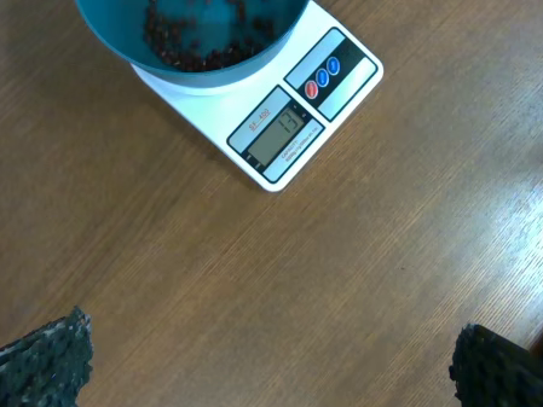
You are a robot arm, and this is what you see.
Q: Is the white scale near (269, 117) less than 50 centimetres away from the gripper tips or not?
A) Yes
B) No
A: A
